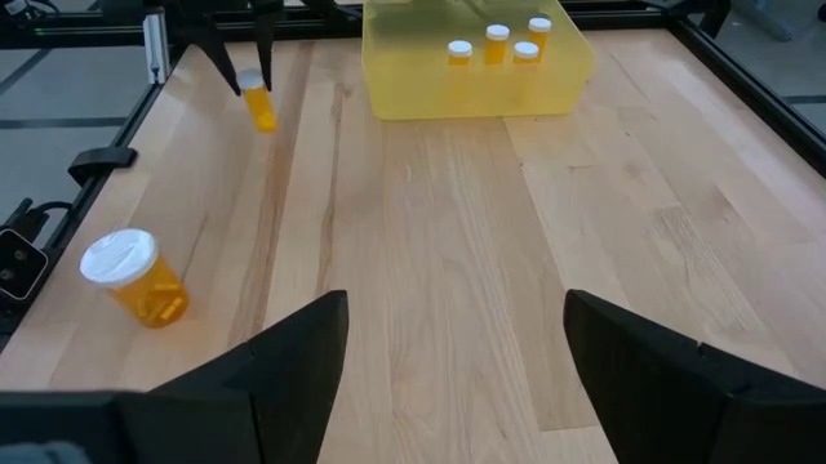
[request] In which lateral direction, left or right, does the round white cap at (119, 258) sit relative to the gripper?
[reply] left
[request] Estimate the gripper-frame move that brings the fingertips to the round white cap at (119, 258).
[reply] left by 20.4 cm; down by 5.5 cm; forward by 15.0 cm
